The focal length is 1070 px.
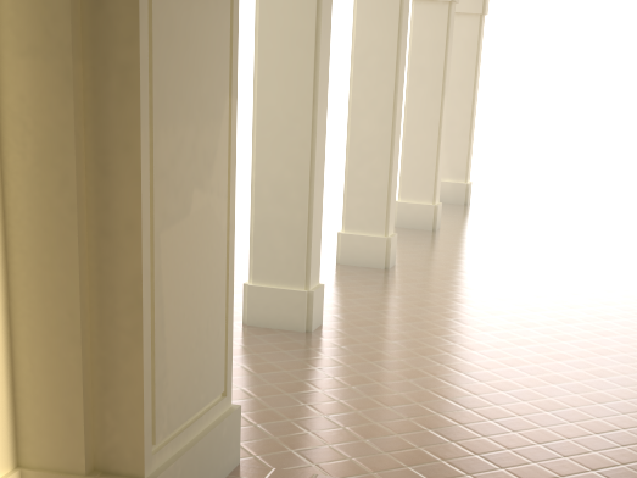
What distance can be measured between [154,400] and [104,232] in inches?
37.5

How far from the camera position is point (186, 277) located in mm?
6228

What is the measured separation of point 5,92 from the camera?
5572 millimetres

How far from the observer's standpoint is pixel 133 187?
558 cm

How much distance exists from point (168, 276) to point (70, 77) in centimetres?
114

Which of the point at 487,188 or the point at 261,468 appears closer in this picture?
the point at 261,468

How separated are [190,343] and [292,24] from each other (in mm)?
4971

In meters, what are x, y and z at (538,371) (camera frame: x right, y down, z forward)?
(2.08, 1.22, 9.96)

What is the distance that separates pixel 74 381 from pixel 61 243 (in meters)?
0.72

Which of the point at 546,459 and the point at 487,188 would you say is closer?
the point at 546,459

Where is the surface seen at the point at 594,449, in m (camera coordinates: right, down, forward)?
(2.10, 1.57, 7.86)

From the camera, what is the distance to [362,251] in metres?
14.7

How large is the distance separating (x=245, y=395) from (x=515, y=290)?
19.2 ft

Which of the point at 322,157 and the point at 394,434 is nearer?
the point at 394,434

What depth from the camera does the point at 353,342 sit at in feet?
35.0

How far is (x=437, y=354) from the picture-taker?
1038 centimetres

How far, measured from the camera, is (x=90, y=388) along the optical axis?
5.81 metres

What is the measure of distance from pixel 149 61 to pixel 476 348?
595 cm

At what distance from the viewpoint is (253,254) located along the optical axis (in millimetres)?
11011

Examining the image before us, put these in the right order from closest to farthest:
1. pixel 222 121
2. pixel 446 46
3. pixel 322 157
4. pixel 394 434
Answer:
pixel 222 121
pixel 394 434
pixel 322 157
pixel 446 46

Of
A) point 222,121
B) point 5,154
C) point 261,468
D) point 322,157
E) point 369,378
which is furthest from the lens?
point 322,157

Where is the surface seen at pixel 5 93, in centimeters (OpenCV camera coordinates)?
(-152, -68, 558)

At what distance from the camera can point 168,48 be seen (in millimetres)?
5790
